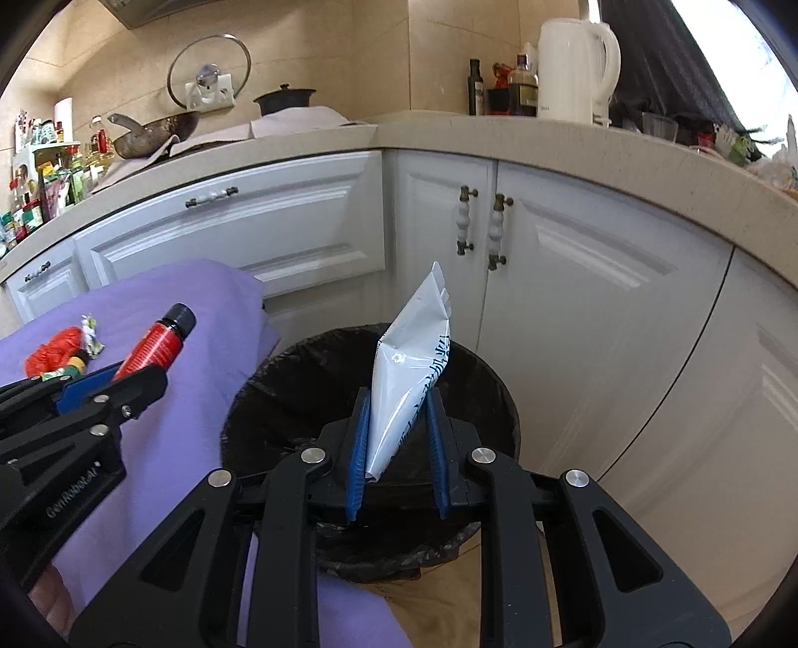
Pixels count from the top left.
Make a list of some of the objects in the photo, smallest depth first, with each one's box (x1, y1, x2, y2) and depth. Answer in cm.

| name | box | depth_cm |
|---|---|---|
| black trash bin | [221, 324, 520, 582] | 32.4 |
| dark glass bottle | [468, 59, 485, 116] | 66.8 |
| black pot | [254, 84, 316, 116] | 68.4 |

